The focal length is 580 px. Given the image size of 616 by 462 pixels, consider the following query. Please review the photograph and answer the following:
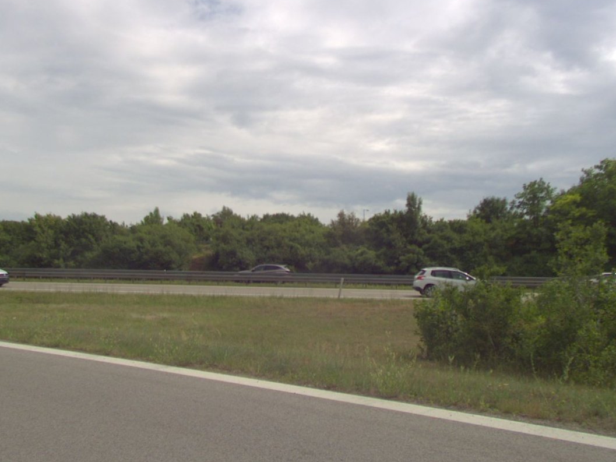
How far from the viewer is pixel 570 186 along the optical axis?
67.9m

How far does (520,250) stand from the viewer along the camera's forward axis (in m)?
60.2

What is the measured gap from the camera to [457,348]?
46.7 ft

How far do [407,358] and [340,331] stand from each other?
5.40 m

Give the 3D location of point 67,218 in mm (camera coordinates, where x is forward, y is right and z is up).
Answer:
(62184, -26610, 1353)

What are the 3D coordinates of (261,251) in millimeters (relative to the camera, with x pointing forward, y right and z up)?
(60340, -4935, -2162)

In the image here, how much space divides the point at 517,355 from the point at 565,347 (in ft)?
3.56

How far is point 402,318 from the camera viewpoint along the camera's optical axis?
23.3 m

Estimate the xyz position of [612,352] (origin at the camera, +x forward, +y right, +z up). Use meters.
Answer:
(11.61, 5.77, -2.28)

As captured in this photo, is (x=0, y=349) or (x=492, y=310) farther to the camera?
(x=492, y=310)

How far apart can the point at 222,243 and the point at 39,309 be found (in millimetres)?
40169

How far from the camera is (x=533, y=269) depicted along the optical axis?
57491 millimetres

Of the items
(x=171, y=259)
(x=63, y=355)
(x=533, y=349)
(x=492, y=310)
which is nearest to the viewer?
(x=63, y=355)

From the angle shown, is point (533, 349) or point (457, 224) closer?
point (533, 349)

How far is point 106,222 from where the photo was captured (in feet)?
214

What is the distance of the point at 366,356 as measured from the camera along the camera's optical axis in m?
14.9

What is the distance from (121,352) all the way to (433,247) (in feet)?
172

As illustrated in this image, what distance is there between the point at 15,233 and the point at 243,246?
2616 centimetres

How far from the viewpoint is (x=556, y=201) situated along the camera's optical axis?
61999 mm

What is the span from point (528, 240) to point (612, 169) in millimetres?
10283

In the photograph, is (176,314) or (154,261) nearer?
(176,314)

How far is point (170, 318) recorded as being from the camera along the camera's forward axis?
1902 cm

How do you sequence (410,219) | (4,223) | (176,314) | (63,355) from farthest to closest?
1. (4,223)
2. (410,219)
3. (176,314)
4. (63,355)
